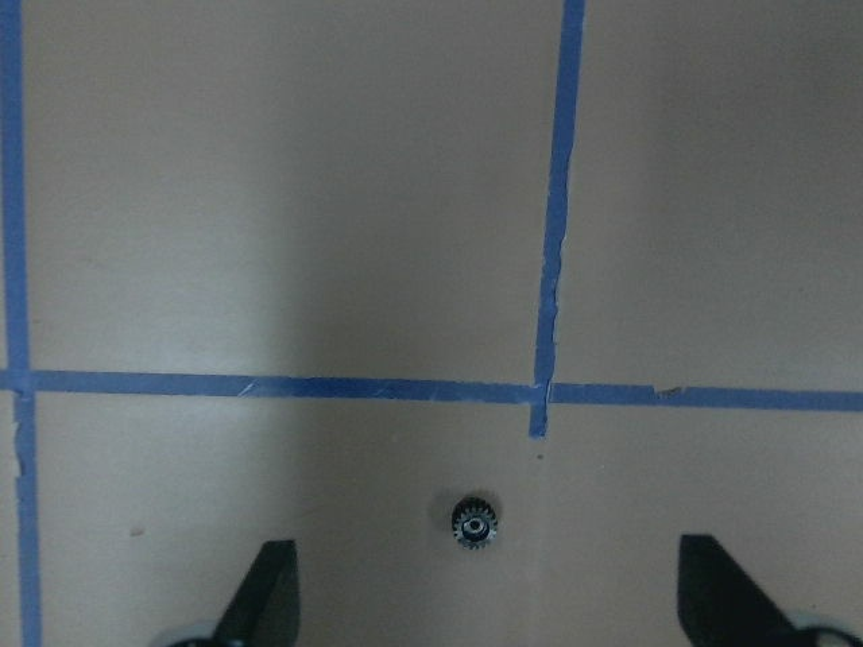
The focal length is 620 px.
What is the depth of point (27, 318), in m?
0.275
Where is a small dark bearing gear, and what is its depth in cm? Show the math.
Location: (475, 519)
Edge pixels: (474, 498), (474, 549)
Apparent size = 549 - 498 = 51 px
Physical size ≈ 2.6 cm
Distance from the camera = focal length · physical size / apparent size = 620 · 2.6 / 51 = 31.6 cm
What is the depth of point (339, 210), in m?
0.276
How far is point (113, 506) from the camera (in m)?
0.290
